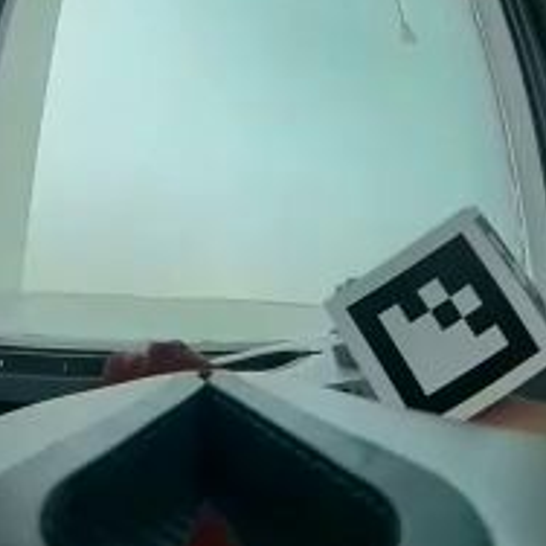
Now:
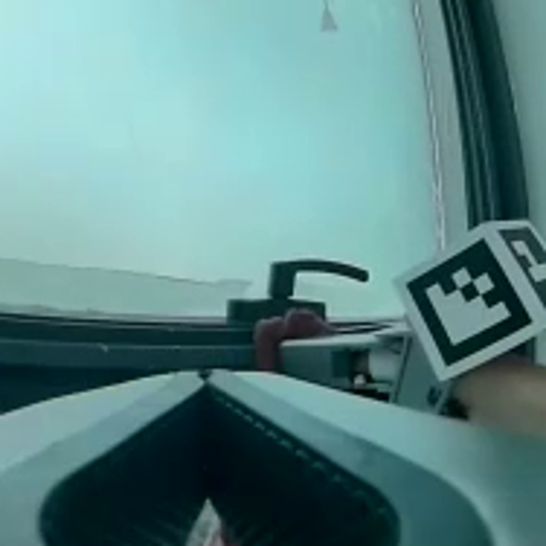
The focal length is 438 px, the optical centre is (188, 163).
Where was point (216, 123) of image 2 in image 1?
[306, 144]
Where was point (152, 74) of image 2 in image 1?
[241, 99]
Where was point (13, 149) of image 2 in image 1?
[115, 184]
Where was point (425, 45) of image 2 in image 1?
[489, 48]
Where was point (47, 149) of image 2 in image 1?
[149, 182]
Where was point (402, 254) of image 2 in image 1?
hidden
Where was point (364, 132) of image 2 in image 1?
[443, 141]
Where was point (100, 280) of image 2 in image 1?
[209, 310]
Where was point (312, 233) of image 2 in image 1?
hidden
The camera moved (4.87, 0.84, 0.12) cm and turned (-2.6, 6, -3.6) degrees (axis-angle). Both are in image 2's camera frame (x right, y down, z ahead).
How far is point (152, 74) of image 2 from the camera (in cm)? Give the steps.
Match in image 1: (241, 99)
Lens distortion: small
With the camera's turn undone = (241, 99) rotated by (2.6, -6, 3.6) degrees = (200, 81)
Shift in x = 200 - 152 = 48 px
Pixels from centre = 200 - 188 = 12 px
Depth = (focal length * move right - pixels from centre * move ahead) / shift = (438 * 4.87 - 12 * 0.12) / 48 = (2133.06 - 1.44) / 48 = 2131.62 / 48 = 44.4 cm
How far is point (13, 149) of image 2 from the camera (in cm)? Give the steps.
Match in image 1: (115, 184)
Lens distortion: too large to triangulate
Estimated depth: about 35.7 cm
